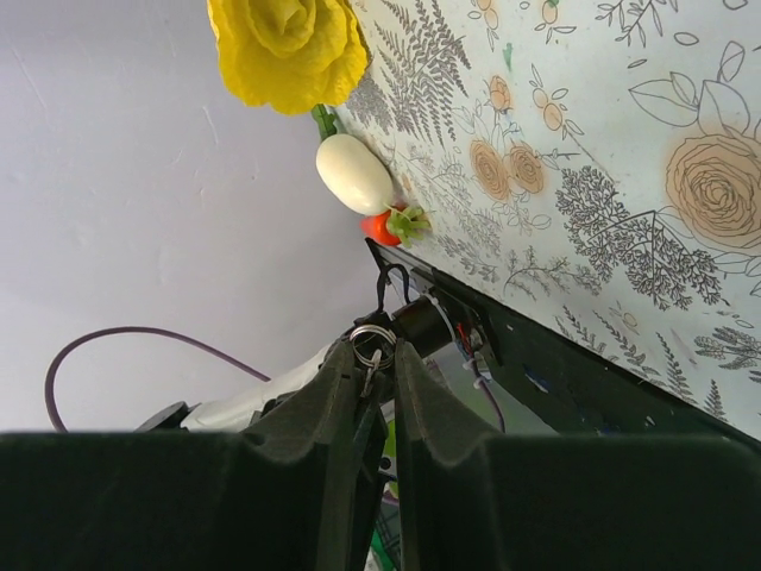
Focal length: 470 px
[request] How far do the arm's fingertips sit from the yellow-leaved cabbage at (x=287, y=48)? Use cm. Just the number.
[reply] 30.9
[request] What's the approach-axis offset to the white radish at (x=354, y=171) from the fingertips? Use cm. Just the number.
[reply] 31.2
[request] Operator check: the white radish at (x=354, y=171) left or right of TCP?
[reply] left
